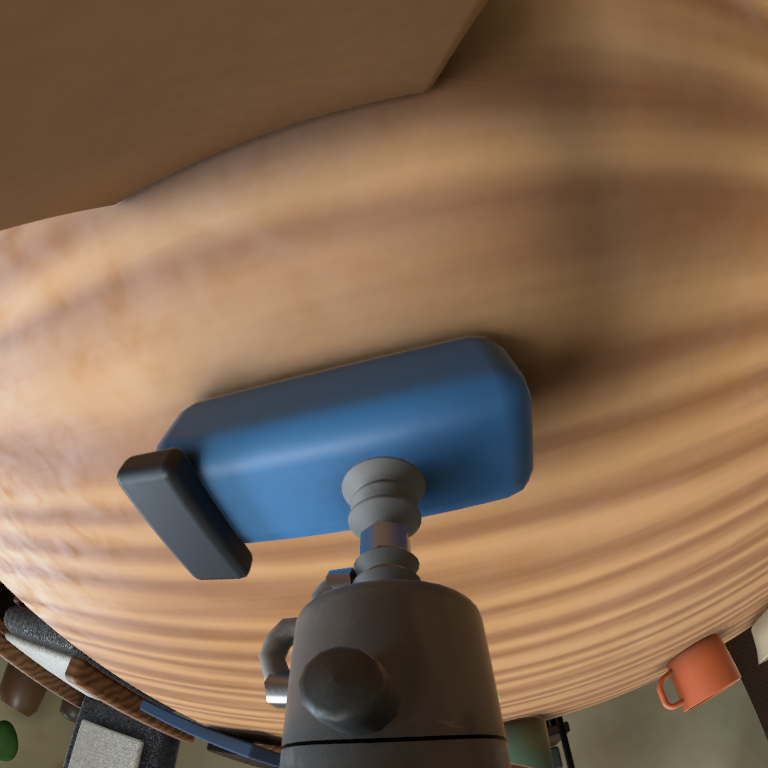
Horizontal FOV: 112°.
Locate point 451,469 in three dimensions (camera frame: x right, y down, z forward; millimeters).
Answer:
(20, 25, 111)

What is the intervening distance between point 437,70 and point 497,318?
0.087 m

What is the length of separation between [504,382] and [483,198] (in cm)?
6.2

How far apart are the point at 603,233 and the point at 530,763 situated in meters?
0.700

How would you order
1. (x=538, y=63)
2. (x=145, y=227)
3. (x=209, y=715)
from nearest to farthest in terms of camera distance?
1. (x=538, y=63)
2. (x=145, y=227)
3. (x=209, y=715)

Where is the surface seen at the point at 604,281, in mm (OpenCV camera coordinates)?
(84, -39, 130)

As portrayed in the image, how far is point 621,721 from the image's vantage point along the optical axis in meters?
1.693

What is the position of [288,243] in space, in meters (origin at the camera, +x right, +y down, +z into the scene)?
(-0.032, -0.047, 0.122)

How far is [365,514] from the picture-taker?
0.322 feet

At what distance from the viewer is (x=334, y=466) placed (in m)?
0.109

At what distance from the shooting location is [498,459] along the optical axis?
0.360 ft

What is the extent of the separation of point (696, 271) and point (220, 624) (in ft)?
1.210

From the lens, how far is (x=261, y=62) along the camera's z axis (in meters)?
0.047

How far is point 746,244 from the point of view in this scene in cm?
11.8

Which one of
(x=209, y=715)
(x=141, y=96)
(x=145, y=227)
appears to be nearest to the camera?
(x=141, y=96)

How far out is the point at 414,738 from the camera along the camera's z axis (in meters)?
0.038

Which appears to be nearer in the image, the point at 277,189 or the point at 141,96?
the point at 141,96

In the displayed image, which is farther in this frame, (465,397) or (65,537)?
(65,537)

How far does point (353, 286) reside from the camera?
0.130m

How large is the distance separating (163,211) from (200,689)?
523 millimetres

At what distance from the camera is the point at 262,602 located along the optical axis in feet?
0.733

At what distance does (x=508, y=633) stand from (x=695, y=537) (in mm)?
168
